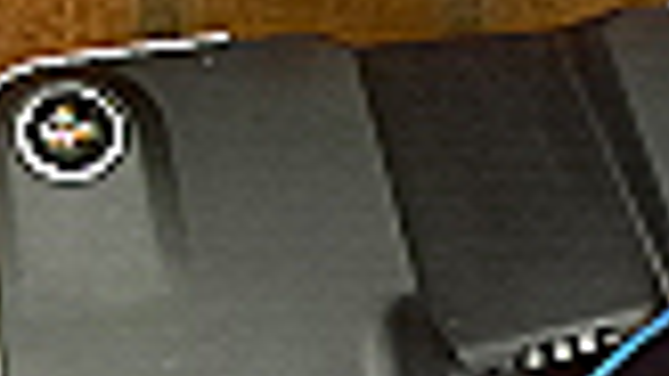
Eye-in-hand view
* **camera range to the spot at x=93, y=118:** 44.3 centimeters
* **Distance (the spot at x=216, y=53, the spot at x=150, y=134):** 6.9 centimeters
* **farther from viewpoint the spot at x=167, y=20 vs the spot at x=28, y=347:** the spot at x=167, y=20
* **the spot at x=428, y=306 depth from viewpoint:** 45.4 centimeters
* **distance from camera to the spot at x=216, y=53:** 48.0 centimeters
